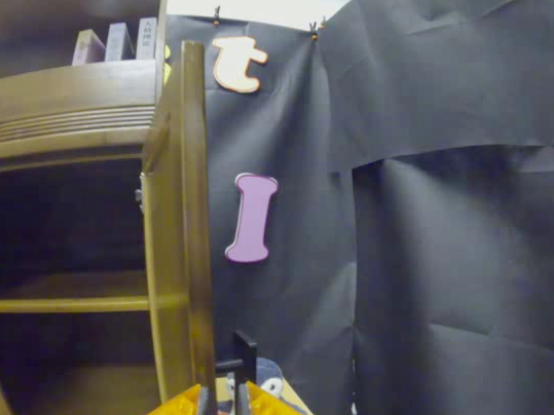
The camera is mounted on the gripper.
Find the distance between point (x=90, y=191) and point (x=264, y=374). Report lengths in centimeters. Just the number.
55.2
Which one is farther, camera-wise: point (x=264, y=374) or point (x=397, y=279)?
point (x=397, y=279)
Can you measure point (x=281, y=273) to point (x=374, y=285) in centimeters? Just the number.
29.6
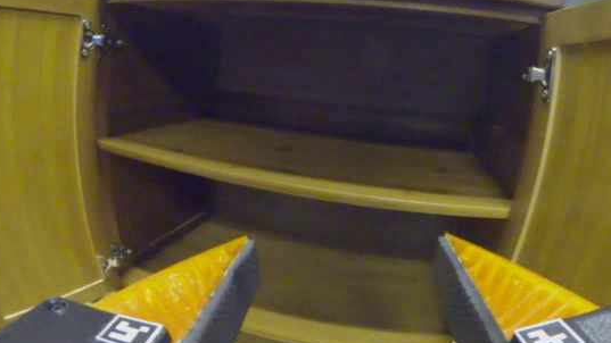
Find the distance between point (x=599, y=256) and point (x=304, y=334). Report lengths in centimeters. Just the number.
43.1
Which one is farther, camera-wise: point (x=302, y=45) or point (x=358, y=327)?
point (x=302, y=45)
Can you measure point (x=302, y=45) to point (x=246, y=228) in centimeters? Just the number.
45.4
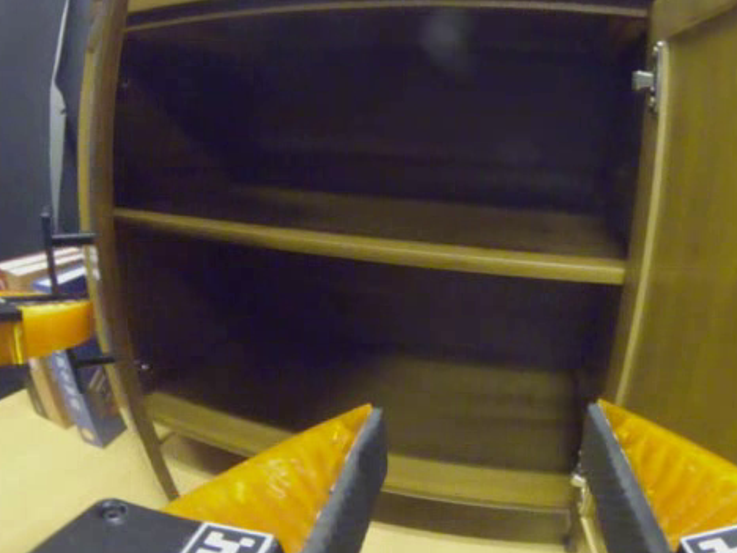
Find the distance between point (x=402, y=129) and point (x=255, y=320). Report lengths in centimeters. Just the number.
44.0
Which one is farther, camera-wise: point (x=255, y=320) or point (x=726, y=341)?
point (x=255, y=320)
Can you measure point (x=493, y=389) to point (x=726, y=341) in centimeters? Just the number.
50.5
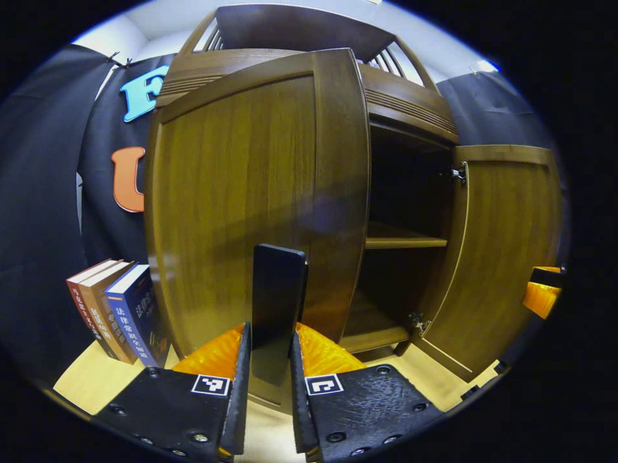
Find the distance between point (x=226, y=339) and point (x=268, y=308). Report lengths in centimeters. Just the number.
3.6
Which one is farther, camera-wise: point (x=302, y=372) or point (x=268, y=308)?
point (x=268, y=308)
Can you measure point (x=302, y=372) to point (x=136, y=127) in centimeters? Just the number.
94.1
